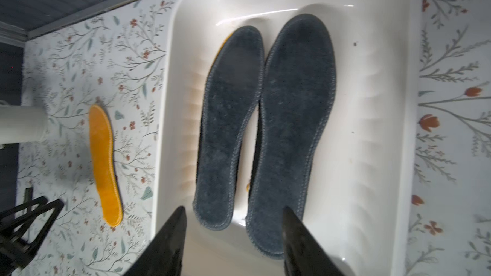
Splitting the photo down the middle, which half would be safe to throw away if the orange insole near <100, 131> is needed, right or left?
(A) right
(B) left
A
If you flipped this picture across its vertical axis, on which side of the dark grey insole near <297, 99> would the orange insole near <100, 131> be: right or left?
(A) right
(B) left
A
